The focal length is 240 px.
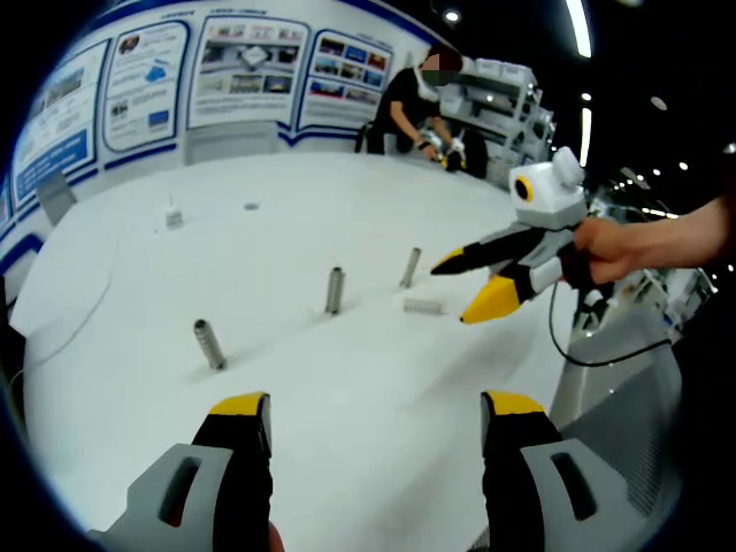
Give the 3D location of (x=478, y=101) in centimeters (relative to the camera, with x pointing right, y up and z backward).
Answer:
(168.8, 284.3, -281.0)

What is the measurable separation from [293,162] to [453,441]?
3.081 feet

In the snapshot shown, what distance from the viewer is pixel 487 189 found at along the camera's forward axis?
4.249 ft

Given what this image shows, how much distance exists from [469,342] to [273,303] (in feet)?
0.785

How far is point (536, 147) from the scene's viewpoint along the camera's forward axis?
217.3 centimetres

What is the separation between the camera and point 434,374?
0.762 ft

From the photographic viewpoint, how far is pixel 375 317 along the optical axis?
0.280 meters

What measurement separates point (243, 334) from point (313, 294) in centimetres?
9.9

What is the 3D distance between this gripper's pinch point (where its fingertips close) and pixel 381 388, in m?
0.103

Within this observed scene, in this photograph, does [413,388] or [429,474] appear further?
[413,388]

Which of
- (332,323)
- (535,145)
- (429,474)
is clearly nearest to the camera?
(429,474)

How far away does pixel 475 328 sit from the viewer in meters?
0.300

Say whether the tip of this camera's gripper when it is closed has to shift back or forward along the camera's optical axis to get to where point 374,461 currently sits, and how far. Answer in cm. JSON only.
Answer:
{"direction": "forward", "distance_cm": 3.7}

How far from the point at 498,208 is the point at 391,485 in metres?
1.064

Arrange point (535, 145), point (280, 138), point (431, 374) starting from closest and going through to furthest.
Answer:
1. point (431, 374)
2. point (280, 138)
3. point (535, 145)

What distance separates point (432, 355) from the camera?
0.825 feet

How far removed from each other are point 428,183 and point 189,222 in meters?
0.876

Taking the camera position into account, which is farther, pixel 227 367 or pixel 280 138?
pixel 280 138

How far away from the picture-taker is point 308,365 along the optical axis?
21.4 centimetres

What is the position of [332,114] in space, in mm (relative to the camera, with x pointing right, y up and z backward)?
(-391, 1664, -1998)

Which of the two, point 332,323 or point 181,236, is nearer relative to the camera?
point 332,323

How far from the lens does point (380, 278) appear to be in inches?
13.46

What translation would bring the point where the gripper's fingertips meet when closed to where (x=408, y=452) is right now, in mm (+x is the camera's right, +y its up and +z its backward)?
(27, -82, -48)

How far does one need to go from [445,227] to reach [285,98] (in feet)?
6.634

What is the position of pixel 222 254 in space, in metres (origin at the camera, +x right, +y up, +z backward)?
(-0.219, 0.039, -0.308)

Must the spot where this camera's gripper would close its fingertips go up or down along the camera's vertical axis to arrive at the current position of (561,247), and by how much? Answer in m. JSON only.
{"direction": "up", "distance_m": 0.087}

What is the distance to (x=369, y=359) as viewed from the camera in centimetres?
23.4
